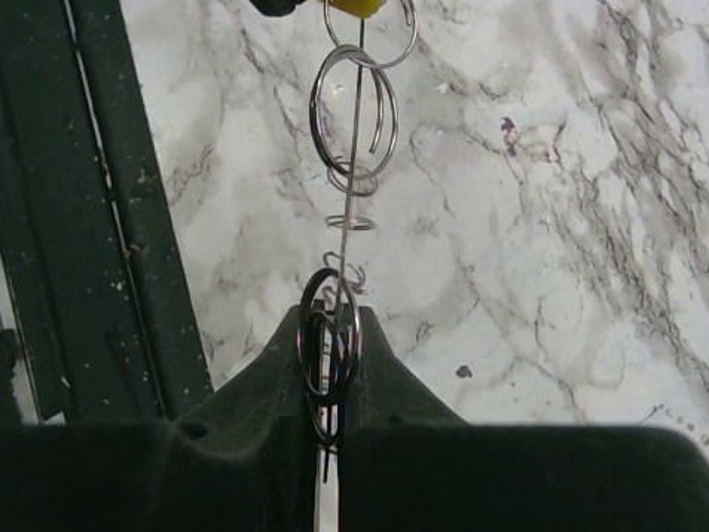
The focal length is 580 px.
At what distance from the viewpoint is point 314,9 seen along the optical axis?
348 mm

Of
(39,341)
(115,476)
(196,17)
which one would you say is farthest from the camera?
(196,17)

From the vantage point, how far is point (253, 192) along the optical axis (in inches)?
13.26

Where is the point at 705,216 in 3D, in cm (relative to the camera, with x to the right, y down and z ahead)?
(22.2, -3.2, 36.3)

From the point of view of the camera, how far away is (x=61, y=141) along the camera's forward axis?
0.331 meters

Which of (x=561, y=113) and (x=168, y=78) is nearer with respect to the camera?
(x=168, y=78)

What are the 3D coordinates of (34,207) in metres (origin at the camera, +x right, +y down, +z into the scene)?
(-0.179, -0.033, 0.325)

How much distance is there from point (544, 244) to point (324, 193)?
136 millimetres

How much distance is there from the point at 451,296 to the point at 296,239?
9.6 cm

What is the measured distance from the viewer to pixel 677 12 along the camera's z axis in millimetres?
372

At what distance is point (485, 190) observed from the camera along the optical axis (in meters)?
0.350

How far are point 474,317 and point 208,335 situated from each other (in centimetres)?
15.3

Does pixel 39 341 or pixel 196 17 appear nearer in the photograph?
pixel 39 341

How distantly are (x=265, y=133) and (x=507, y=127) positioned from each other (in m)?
0.148

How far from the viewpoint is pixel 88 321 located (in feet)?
1.065

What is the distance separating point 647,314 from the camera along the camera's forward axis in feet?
1.161

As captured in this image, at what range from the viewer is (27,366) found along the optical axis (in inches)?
12.56

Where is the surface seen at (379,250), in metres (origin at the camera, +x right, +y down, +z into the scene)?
(0.015, -0.009, 0.341)

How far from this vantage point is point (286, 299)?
1.095 feet

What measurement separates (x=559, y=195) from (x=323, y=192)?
0.475ft

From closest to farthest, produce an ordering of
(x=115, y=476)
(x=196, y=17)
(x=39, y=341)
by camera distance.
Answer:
(x=115, y=476) → (x=39, y=341) → (x=196, y=17)

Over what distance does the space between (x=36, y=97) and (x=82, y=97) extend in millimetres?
25
